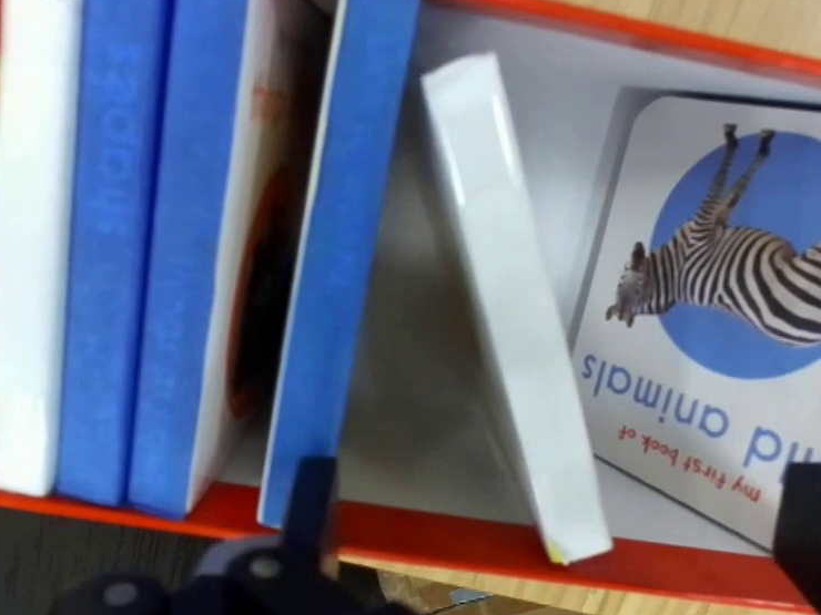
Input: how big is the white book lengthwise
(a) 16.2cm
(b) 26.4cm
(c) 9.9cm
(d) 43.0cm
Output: c
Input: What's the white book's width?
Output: 1.5cm
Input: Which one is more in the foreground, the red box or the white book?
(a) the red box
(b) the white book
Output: b
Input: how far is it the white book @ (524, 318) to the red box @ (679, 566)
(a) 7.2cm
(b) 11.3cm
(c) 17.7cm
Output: a
